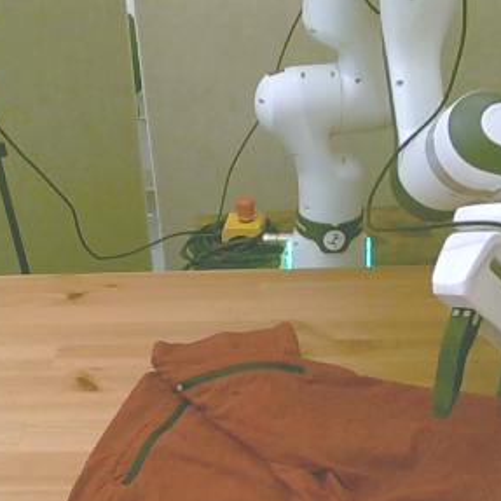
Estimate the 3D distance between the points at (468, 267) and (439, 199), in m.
0.150
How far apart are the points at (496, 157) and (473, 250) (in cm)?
10.4
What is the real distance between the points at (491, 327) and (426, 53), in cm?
32.6
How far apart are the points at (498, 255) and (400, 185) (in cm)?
17.0
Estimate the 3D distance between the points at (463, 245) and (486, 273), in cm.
3.3
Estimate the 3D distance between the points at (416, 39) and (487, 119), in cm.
17.3
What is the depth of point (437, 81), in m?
0.785
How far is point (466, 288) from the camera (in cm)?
61.3
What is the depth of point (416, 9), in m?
0.735
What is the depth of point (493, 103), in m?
0.654
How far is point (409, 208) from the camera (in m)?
0.780
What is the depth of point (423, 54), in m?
0.777
